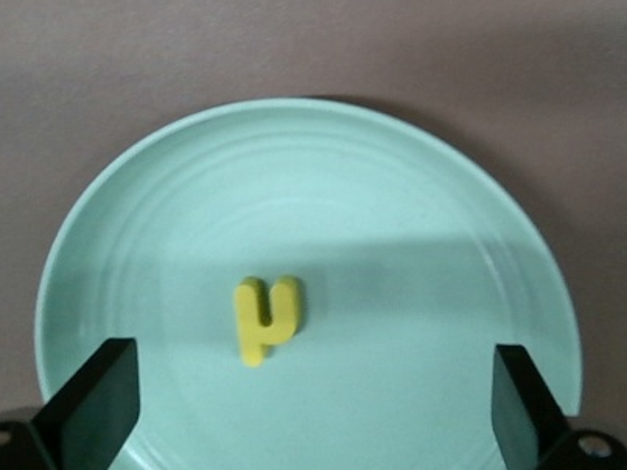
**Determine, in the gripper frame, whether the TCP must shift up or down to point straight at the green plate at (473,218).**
Up.

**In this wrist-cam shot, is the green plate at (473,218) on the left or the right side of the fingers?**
Right.

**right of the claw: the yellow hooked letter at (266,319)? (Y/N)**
N.

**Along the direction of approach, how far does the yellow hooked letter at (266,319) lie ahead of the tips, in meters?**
0.068 meters.

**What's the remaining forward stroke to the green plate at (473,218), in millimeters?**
55 millimeters.

